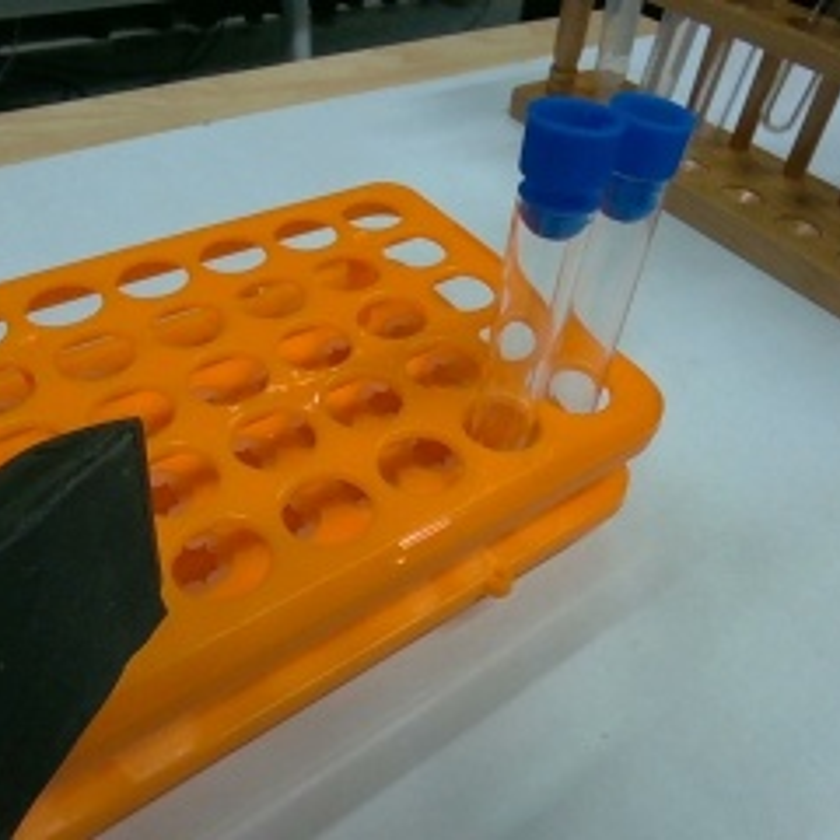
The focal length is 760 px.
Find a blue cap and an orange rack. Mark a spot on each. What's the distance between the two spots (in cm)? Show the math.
Blue cap: pixel (572, 141), depth: about 11.9 cm
Orange rack: pixel (271, 330), depth: about 18.7 cm
Offset across the image: about 6.7 cm
Depth offset = 18.7 - 11.9 = 6.8 cm
Straight-line distance = sqrt(offset across the image^2 + depth offset^2) = sqrt(6.7^2 + 6.8^2) = 9.5 cm
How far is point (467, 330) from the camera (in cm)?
19.5
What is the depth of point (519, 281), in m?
0.14
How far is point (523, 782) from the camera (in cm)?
16.4
